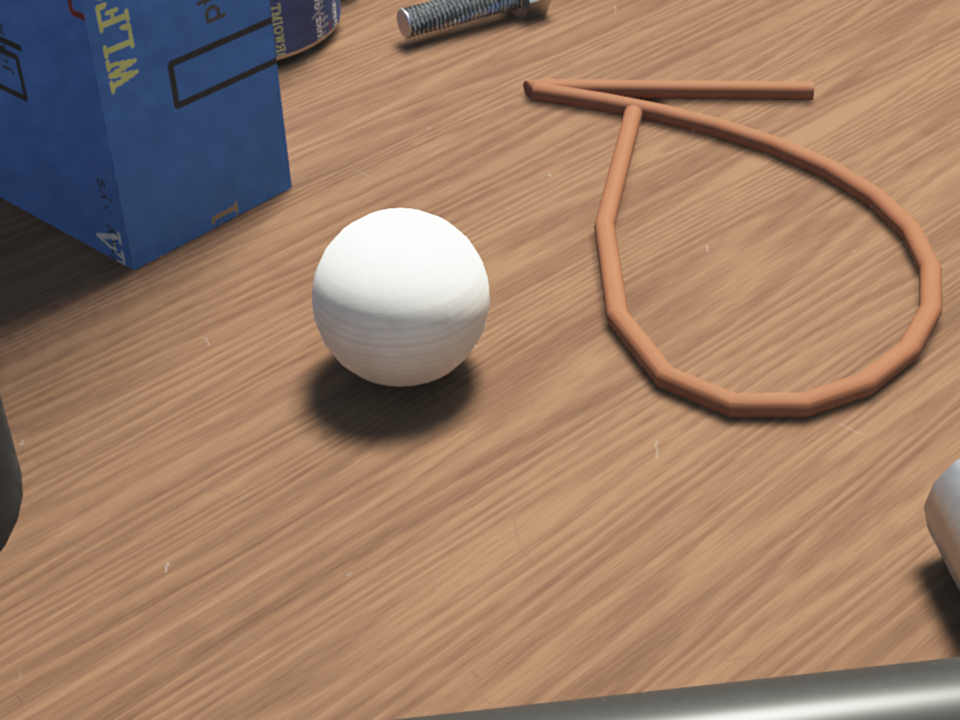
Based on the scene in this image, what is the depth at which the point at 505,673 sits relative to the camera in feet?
0.937

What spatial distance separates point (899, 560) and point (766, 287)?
0.099 metres

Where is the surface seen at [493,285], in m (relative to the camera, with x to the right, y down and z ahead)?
(0.003, -0.019, 0.391)

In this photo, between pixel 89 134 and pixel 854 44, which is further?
pixel 854 44

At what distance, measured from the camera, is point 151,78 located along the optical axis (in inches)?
15.04

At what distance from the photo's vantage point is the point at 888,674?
9.82 inches

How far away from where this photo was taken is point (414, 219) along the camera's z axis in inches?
13.43

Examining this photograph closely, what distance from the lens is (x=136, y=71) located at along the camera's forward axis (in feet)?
1.239

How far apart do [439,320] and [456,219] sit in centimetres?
8.8

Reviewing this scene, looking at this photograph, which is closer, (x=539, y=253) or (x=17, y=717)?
(x=17, y=717)

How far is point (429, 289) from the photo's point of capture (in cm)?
33.3

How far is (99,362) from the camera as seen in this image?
1.213 ft

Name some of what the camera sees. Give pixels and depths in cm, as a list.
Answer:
- bolt (462, 13): 50.7 cm

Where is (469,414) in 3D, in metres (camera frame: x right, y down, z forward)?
(-0.002, 0.012, 0.348)

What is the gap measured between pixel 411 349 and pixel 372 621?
0.065 m

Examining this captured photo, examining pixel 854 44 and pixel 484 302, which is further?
pixel 854 44

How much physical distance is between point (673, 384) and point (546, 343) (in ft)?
0.117

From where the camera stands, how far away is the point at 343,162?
0.445 metres
